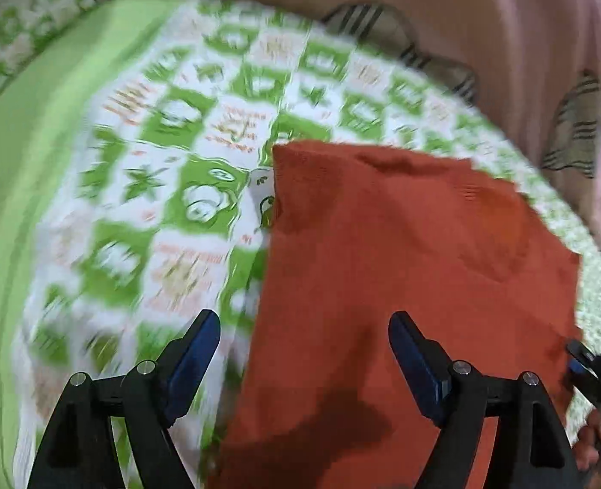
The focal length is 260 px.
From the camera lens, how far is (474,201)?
0.638ft

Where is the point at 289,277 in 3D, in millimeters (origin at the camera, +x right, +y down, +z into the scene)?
(-6, 16, 128)

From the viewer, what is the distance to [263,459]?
101mm

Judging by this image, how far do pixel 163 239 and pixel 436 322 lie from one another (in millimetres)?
175

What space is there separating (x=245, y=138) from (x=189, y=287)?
95 millimetres

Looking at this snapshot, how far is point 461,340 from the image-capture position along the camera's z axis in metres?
0.156

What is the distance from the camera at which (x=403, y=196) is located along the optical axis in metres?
0.170

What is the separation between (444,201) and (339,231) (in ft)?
0.358

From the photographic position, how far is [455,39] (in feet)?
0.561

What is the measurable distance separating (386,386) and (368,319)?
0.138ft

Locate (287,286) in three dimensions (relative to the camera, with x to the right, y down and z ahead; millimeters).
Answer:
(-6, 20, 127)

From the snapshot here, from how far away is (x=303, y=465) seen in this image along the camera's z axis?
105mm

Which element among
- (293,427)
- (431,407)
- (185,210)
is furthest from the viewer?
(185,210)

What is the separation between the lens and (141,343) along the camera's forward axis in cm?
11.1

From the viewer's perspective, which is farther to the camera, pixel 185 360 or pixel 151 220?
pixel 151 220

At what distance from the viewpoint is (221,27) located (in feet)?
0.550

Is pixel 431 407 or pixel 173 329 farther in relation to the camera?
pixel 173 329

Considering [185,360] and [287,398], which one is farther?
[287,398]

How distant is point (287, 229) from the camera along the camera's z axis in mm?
135

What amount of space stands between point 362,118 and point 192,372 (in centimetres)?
19.7

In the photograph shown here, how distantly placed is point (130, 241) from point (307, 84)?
0.165 meters

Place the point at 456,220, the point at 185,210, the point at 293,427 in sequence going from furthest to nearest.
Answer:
the point at 456,220
the point at 185,210
the point at 293,427

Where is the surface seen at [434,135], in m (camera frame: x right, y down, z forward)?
(0.123, -0.100, 0.206)
